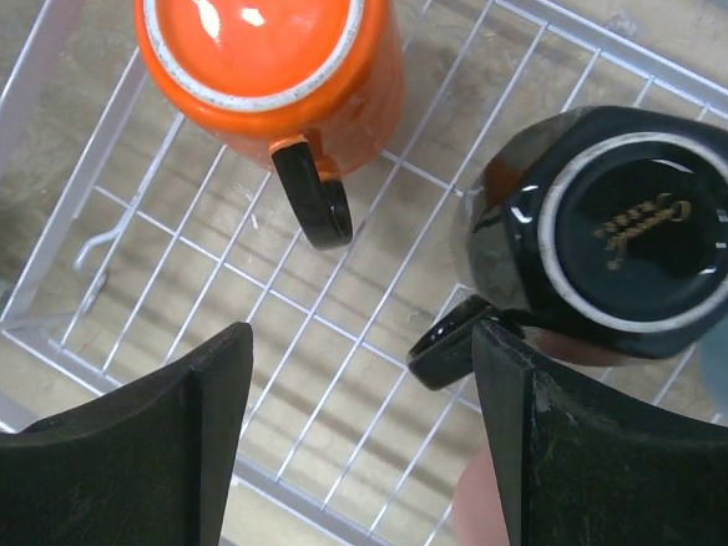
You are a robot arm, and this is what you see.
Okay, the spot at pixel (298, 65) versus the spot at pixel (610, 100): which one's closer to the camera? Answer in a sentence.
Answer:
The spot at pixel (298, 65) is closer.
what depth is the spot at pixel (390, 465) at
Use metres. Tell me briefly.
Answer:
About 0.282 metres.
How far away does the spot at pixel (395, 41) sit from the point where this was shot? Use metres. Answer in a sentence.
Answer:
That's 0.171 metres.
How much farther from the viewer is the spot at pixel (106, 142) than the spot at pixel (375, 4)? Use metres. Answer in a sentence.
Answer:
It's 0.097 metres deeper.
